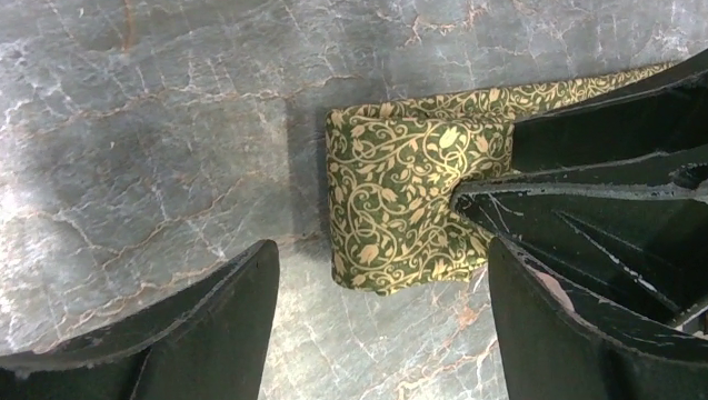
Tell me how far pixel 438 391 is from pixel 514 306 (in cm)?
13.6

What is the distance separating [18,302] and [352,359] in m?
0.121

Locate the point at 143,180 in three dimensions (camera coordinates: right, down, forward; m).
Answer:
(-0.067, -0.006, 0.159)

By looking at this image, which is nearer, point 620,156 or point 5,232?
point 5,232

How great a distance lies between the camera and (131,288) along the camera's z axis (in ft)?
0.531

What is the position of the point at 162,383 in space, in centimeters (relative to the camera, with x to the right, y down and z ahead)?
(-2.9, 2.8, 7.5)

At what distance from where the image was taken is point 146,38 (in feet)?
0.501

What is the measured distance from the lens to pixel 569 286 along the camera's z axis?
10.2cm

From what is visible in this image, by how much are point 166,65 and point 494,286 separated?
123 millimetres

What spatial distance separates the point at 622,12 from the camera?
0.858ft

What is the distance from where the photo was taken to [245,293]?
11.6cm

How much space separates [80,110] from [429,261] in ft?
0.404

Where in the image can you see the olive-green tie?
[398, 188]

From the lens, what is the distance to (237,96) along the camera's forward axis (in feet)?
0.552

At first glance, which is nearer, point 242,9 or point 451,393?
point 242,9

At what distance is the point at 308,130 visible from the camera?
18.3 cm

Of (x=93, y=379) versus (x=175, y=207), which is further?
(x=175, y=207)

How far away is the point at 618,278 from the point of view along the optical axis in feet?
0.490
